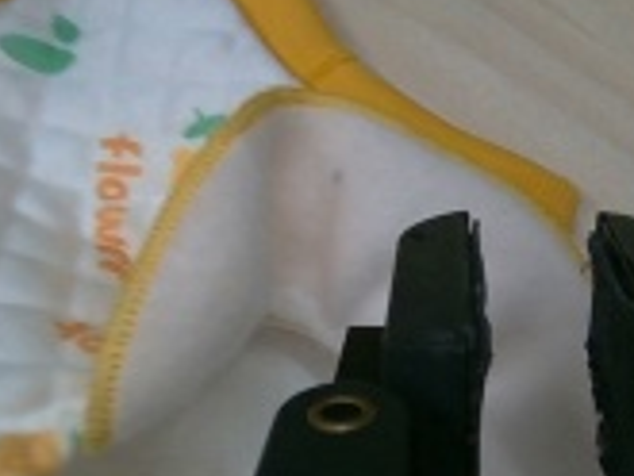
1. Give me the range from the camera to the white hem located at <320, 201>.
14.4 centimeters.
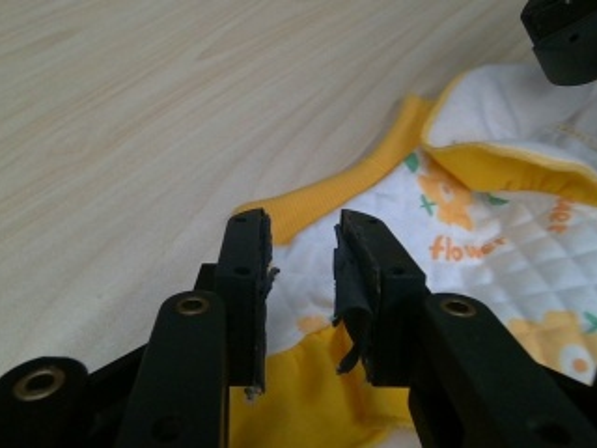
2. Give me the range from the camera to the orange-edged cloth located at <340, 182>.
16.6 centimeters.
